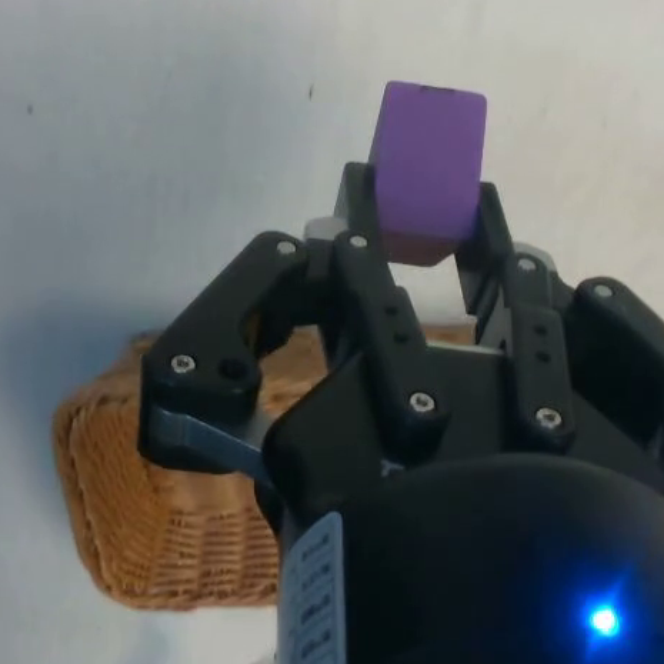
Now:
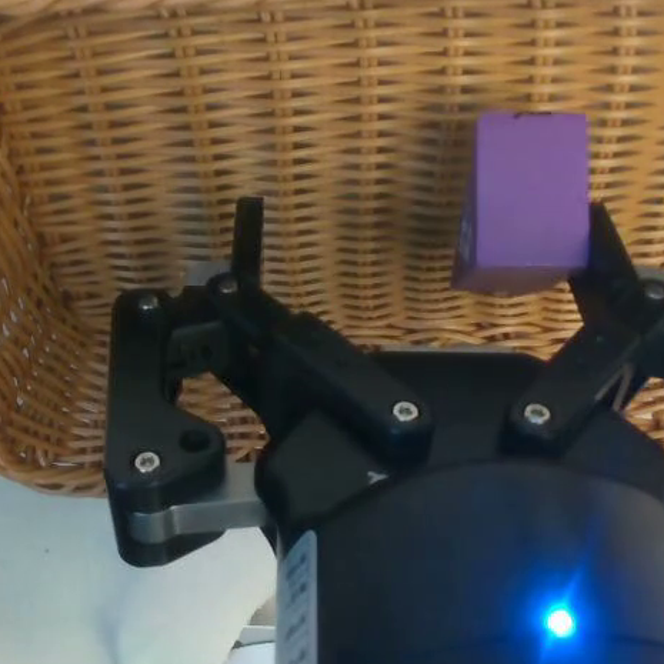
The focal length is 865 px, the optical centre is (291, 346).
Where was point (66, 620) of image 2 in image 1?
out of view
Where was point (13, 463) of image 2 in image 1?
[122, 596]
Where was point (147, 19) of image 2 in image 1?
hidden
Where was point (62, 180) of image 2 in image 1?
hidden
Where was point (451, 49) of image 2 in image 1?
hidden
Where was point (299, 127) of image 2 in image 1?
hidden
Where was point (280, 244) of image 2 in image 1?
hidden
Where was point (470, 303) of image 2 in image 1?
hidden
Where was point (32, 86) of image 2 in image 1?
hidden
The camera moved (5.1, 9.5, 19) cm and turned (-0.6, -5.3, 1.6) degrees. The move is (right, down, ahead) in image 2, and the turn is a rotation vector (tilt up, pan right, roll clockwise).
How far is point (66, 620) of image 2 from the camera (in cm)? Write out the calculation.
Match in image 1: out of view, so can't triangulate
Depth by eye: about 47.7 cm
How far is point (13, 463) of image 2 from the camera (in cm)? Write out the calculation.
Match in image 1: (122, 596)
Lens distortion: small
With the camera's turn undone = (122, 596) rotated by (0.6, 5.3, -1.6) degrees = (211, 586)
Shift in x = 211 - 13 = 198 px
Pixels from centre = 211 - 291 = -80 px
Depth = (focal length * move right - pixels from centre * move ahead) / shift = (865 * 5.1 - (-80) * 19) / 198 = (4411.5 - (-1520)) / 198 = 5931.5 / 198 = 30.0 cm
